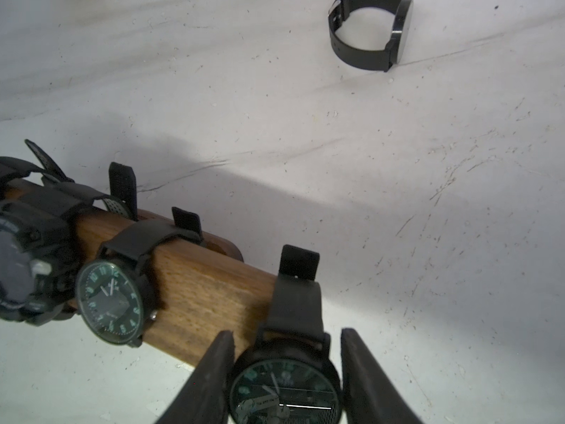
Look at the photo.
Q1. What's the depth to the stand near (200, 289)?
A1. I'd say 0.111 m.

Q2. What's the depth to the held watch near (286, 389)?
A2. I'd say 0.079 m.

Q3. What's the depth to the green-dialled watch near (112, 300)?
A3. I'd say 0.114 m.

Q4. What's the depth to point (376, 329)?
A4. I'd say 0.178 m.

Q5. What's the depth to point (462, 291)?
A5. I'd say 0.172 m.

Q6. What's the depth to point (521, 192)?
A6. I'd say 0.175 m.

